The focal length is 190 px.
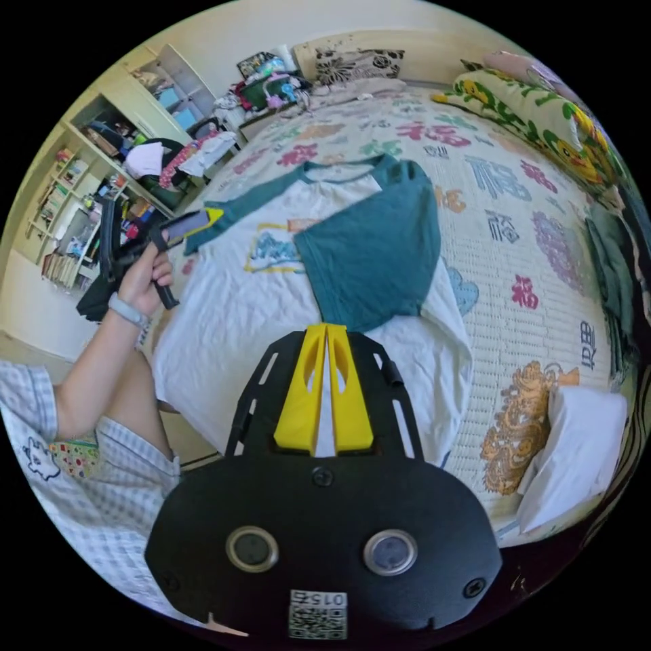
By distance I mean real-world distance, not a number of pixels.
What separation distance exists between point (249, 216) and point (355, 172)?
0.28m

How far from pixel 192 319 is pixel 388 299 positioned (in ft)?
1.33

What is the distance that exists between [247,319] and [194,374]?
0.17 m

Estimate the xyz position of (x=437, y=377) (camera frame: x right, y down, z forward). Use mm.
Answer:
(132, 56, 201)

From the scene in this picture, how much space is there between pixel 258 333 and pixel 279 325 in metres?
0.04

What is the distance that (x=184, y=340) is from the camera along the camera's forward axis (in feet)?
1.18

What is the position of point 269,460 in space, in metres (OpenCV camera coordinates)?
(-0.017, 0.039, 0.048)

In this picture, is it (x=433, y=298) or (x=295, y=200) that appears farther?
(x=295, y=200)

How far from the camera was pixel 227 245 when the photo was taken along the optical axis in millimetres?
403

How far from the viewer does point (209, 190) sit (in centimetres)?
62.1

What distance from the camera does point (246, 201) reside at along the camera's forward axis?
1.451 feet

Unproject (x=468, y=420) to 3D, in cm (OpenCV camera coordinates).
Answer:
(16.9, 10.8, 17.4)

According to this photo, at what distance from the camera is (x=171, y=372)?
35.6cm

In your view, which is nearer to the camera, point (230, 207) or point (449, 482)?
point (449, 482)

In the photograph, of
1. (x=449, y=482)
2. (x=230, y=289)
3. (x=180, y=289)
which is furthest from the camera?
(x=180, y=289)

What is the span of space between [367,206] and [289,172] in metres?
0.31

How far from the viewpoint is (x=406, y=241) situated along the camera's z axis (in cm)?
25.5

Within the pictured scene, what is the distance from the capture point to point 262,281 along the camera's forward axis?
0.32m

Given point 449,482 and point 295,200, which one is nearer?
point 449,482

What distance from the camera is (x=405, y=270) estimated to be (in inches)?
9.68

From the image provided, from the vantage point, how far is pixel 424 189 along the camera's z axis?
264 mm

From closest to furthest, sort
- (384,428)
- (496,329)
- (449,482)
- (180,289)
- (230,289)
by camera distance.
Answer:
(449,482) → (384,428) → (496,329) → (230,289) → (180,289)
